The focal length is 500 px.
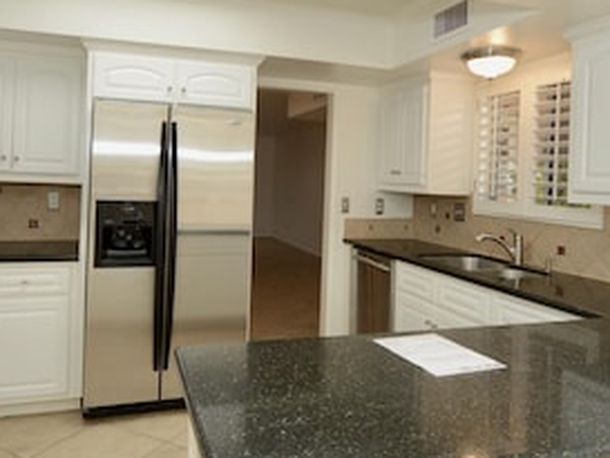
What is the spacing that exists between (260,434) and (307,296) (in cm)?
495

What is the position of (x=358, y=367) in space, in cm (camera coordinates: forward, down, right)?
(130, 33, 12)

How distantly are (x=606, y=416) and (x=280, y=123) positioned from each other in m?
8.67

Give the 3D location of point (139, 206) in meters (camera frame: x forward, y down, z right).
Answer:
(2.82, -0.15, -0.96)

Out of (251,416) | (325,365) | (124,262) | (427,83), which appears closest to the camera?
(251,416)

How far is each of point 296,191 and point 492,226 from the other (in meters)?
6.51

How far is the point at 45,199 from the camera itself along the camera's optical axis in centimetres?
327

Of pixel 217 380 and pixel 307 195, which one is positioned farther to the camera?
pixel 307 195

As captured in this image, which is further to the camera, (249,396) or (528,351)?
(528,351)

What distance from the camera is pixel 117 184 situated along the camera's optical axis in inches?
108

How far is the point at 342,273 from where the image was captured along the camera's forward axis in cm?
390

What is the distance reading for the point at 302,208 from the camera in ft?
30.8

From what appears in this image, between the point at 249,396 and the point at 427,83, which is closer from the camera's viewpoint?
the point at 249,396

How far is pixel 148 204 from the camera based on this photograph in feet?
9.27

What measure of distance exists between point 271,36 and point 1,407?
262 centimetres

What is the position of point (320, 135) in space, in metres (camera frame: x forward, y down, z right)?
(8.85, -1.73, 0.22)

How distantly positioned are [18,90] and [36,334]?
56.4 inches

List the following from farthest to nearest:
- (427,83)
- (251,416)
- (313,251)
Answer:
(313,251) → (427,83) → (251,416)

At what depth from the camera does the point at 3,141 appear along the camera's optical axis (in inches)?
112

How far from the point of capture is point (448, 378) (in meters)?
1.26

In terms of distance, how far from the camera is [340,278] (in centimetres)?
390

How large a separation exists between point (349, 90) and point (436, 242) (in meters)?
1.32

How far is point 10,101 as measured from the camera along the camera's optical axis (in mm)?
2844
